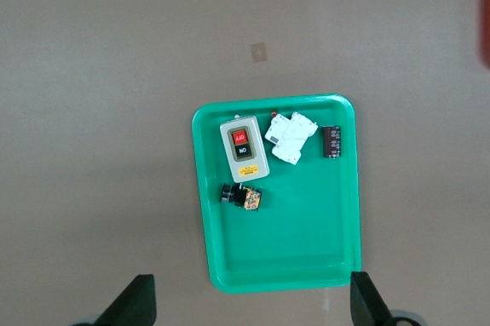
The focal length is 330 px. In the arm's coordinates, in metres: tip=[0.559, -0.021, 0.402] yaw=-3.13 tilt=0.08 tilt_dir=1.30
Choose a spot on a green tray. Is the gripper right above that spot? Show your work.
Green tray: pixel (300, 242)
Where the gripper would land: (274, 153)
Offset right in the image ≈ 0.042 m
Offset up in the image ≈ -0.165 m
Image right, in the arm's axes = (cos(yaw), sin(yaw)) = (cos(-3.13), sin(-3.13)) = (-1.000, -0.012)
Image up, in the arm's axes = (-sin(yaw), cos(yaw)) = (0.012, -1.000)
Move = offset right × image right + offset up × image up = 0.042 × (-1.000, -0.012) + (-0.165) × (0.012, -1.000) = (-0.044, 0.164) m
New position = tip + move = (0.559, -0.021) + (-0.044, 0.164) = (0.515, 0.143) m
Length of the move = √((-0.044)² + 0.164²) = 0.170 m
Lined up (within 0.02 m)? 0.170 ≥ 0.02, so no
